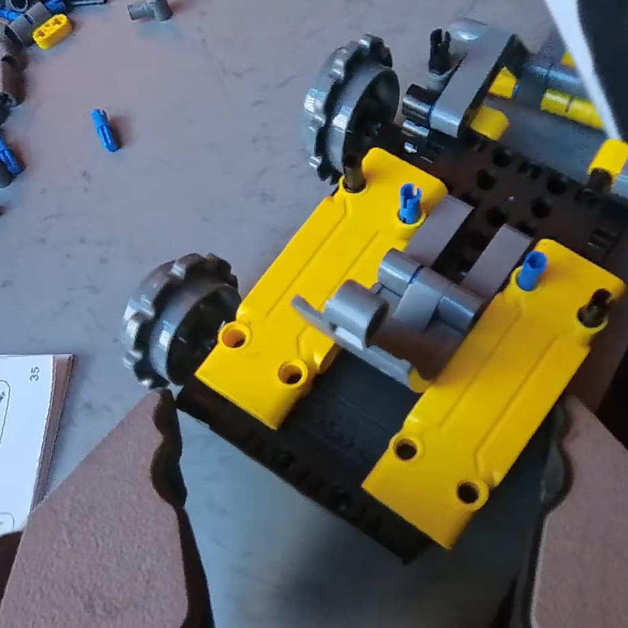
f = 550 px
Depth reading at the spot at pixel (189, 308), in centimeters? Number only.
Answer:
14
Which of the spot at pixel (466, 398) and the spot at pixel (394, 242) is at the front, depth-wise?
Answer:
spot at pixel (466, 398)
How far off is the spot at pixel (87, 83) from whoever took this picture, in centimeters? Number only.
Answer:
25
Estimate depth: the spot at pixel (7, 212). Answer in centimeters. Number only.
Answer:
22
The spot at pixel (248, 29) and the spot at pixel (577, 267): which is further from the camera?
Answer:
spot at pixel (248, 29)
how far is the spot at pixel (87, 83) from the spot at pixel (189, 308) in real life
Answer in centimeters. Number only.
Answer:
15
